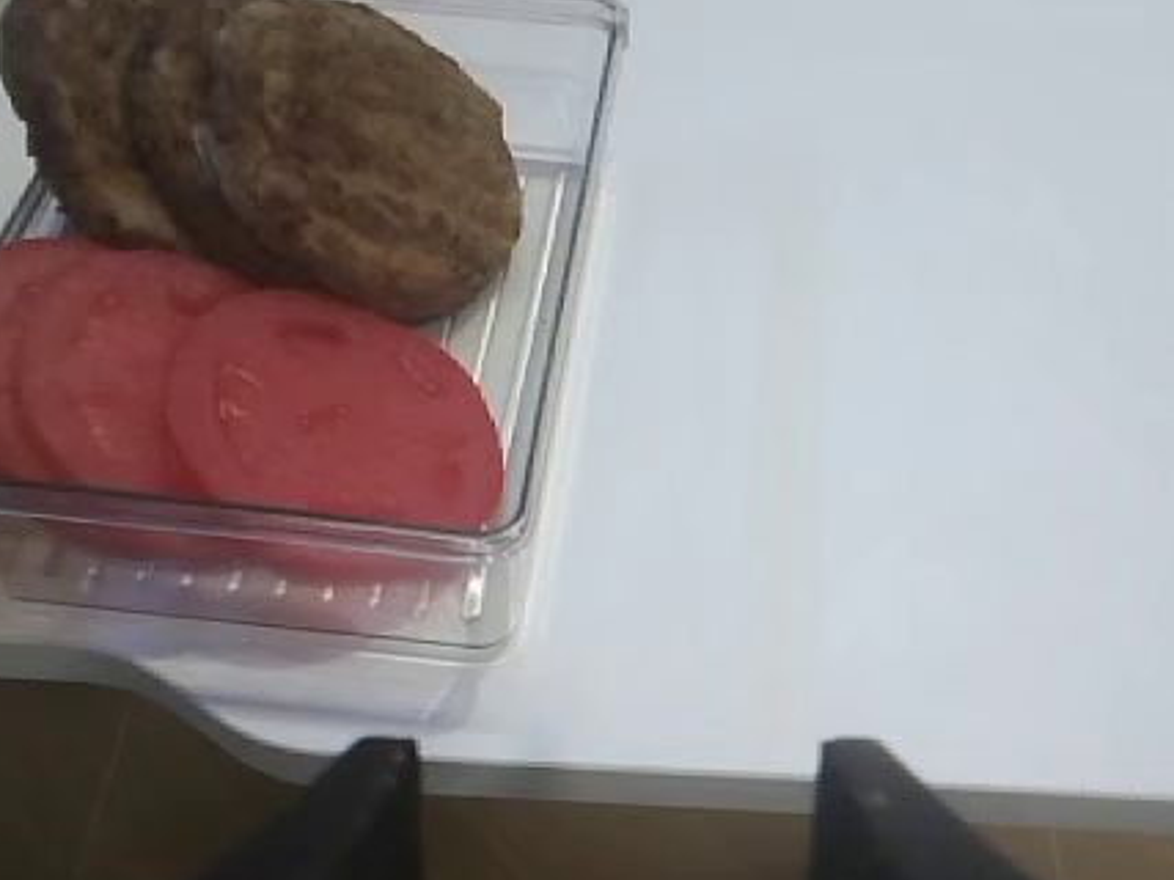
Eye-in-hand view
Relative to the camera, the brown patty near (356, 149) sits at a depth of 34.6 cm.
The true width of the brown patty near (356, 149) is 8.6 cm.
